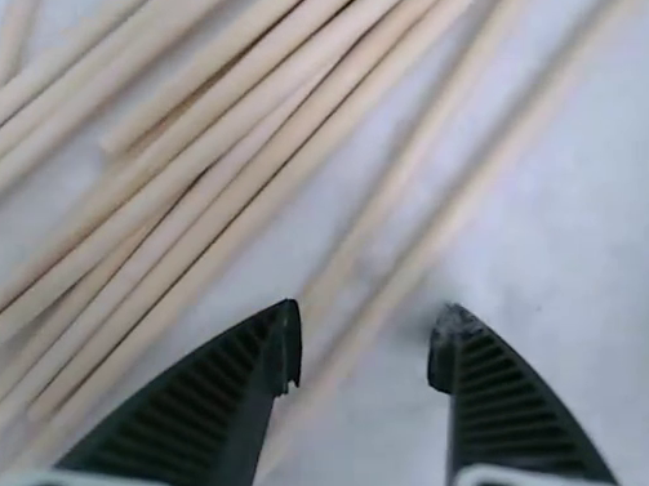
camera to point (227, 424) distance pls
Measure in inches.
3.8in
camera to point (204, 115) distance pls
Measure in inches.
5.9in
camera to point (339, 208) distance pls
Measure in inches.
6.2in
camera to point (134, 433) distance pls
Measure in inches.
3.6in
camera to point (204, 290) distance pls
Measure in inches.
6.5in
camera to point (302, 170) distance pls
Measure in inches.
6.0in
